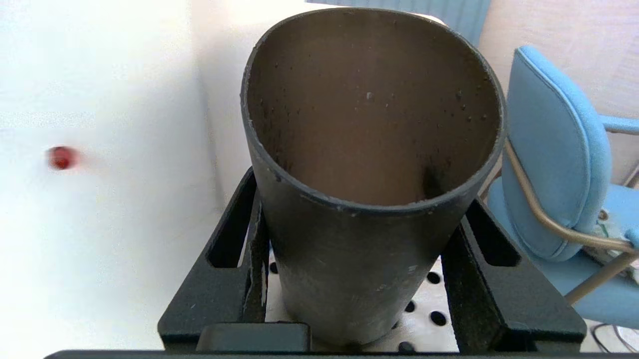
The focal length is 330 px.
Q: Please report the distance between the lens and the cup at 369,149.
[a] 10 centimeters
[b] 18 centimeters
A: b
Q: dist point 598,298 to the cup at 369,149?
[a] 222 centimeters
[b] 72 centimeters
[c] 41 centimeters
[d] 127 centimeters
A: b
Q: Is point 429,285 less than 40 centimeters out from the lens?
[a] Yes
[b] No
A: a
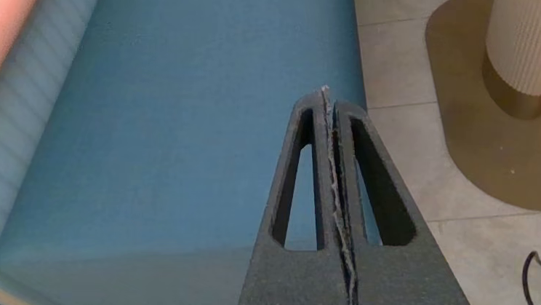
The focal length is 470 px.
Q: Please report the distance between the lens and the blue bench seat at 194,77.
[a] 80 centimeters
[b] 39 centimeters
[c] 164 centimeters
A: a
Q: dist the blue bench seat at 194,77 to point 86,49?
[a] 14 centimeters
[b] 52 centimeters
[c] 27 centimeters
[d] 100 centimeters
A: c
Q: Is point 1,258 less than 100 centimeters out from the lens?
[a] Yes
[b] No
A: a
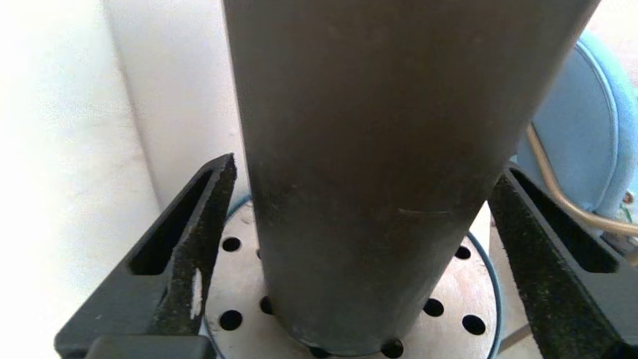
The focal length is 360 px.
Q: Please report the distance between the lens and the cup at 368,160.
[a] 7 centimeters
[b] 4 centimeters
[c] 11 centimeters
[d] 3 centimeters
A: a
Q: dist the cup at 368,160 to point 341,347?
[a] 1 centimeter
[b] 4 centimeters
[c] 8 centimeters
[d] 2 centimeters
A: c
Q: Is point 341,347 less than 20 centimeters out from the lens?
[a] No
[b] Yes
A: b
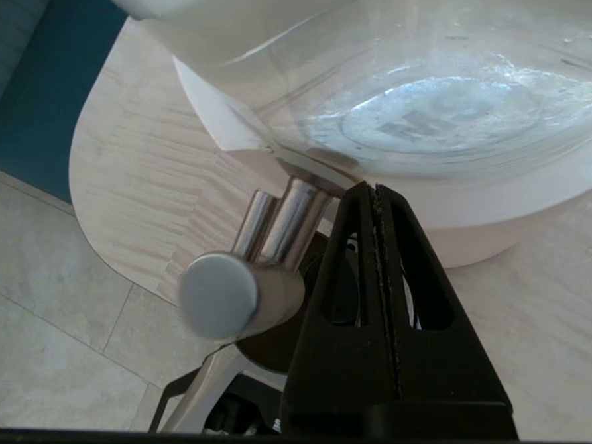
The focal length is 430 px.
Q: Please report the distance between the lens and point 49,199.
[a] 152 centimeters
[b] 93 centimeters
A: a
Q: dist the brushed-steel dispenser tap at 251,268 to point 63,110?
[a] 64 centimeters
[b] 153 centimeters
[c] 99 centimeters
[d] 42 centimeters
A: c
Q: Is point 63,110 less than 41 centimeters out from the lens?
[a] No
[b] Yes
A: a
